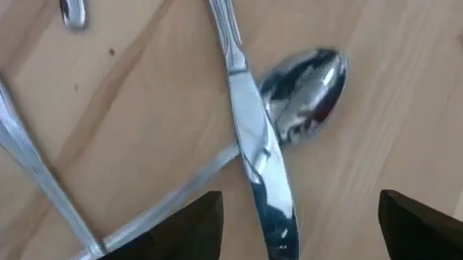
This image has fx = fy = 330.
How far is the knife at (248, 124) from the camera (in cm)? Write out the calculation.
Real span ≈ 1.7 cm
Edges: (235, 128), (269, 119)
Span in the image = √((269 − 235)² + (128 − 119)²) = 35 px
Depth = focal length × real span / span in the image = 330 × 1.7 / 35 = 16.0 cm
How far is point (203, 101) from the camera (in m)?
0.164
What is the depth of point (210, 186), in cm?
16.0
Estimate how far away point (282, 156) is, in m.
0.150
